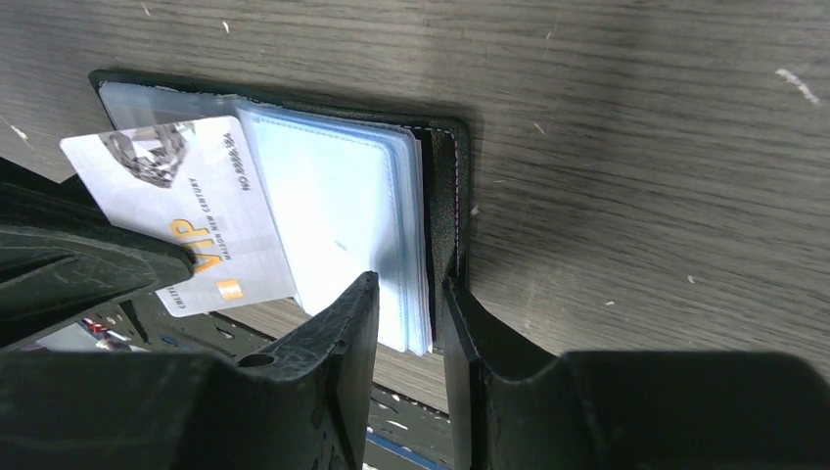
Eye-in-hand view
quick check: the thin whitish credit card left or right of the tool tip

left

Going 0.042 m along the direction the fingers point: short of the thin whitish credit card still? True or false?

False

